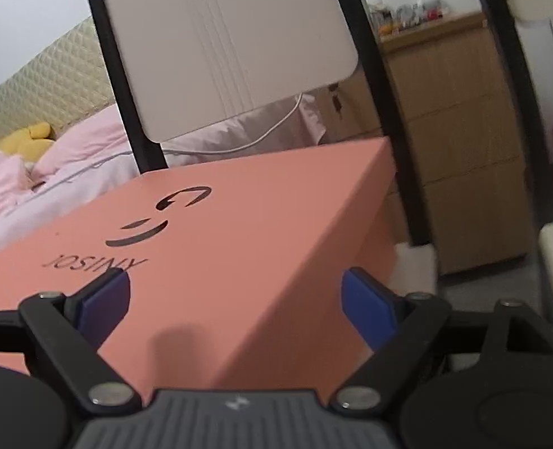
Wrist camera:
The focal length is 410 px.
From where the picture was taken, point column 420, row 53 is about 730 millimetres away.
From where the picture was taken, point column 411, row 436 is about 51 millimetres away.
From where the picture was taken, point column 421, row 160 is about 830 millimetres away.
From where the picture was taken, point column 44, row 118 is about 1495 millimetres away.
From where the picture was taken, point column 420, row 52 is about 730 millimetres away.
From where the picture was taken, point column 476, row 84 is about 731 millimetres away.
